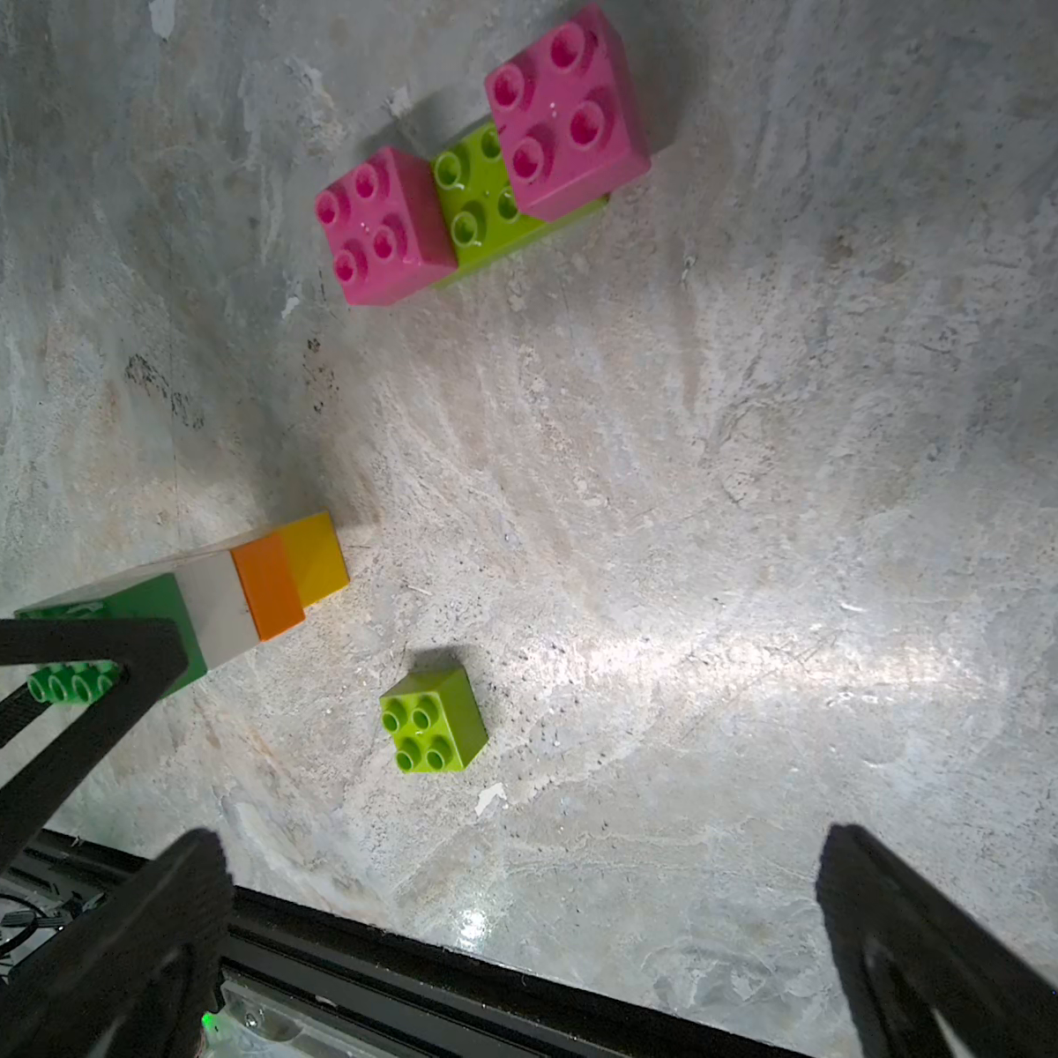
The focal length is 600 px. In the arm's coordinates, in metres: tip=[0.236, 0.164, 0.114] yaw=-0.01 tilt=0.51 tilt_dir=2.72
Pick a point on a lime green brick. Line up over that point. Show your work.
Lime green brick: pixel (430, 714)
Spot straight below the gripper: (677, 603)
Gap right in the image ≈ -0.082 m
Gap up in the image ≈ -0.051 m
Image right, in the arm's axes = (cos(yaw), sin(yaw)) = (cos(-0.01), sin(-0.01)) = (1.000, -0.010)
Image up, in the arm's axes = (-sin(yaw), cos(yaw)) = (0.010, 1.000)
Move = gap right × image right + gap up × image up = -0.082 × (1.000, -0.010) + (-0.051) × (0.010, 1.000) = (-0.083, -0.050) m
New position = tip + move = (0.236, 0.164) + (-0.083, -0.050) = (0.153, 0.114) m
Distance to move = √((-0.083)² + (-0.050)²) = 0.097 m
Already lined up (within 0.02 m)? 0.097 ≥ 0.02, so no
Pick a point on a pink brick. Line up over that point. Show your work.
Pink brick: pixel (565, 112)
Spot straight below the gripper: (677, 603)
Gap right in the image ≈ -0.029 m
Gap up in the image ≈ 0.125 m
Image right, in the arm's axes = (cos(yaw), sin(yaw)) = (cos(-0.01), sin(-0.01)) = (1.000, -0.010)
Image up, in the arm's axes = (-sin(yaw), cos(yaw)) = (0.010, 1.000)
Move = gap right × image right + gap up × image up = -0.029 × (1.000, -0.010) + 0.125 × (0.010, 1.000) = (-0.028, 0.125) m
New position = tip + move = (0.236, 0.164) + (-0.028, 0.125) = (0.208, 0.289) m
Distance to move = √((-0.028)² + 0.125²) = 0.128 m
Already lined up (within 0.02 m)? 0.128 ≥ 0.02, so no
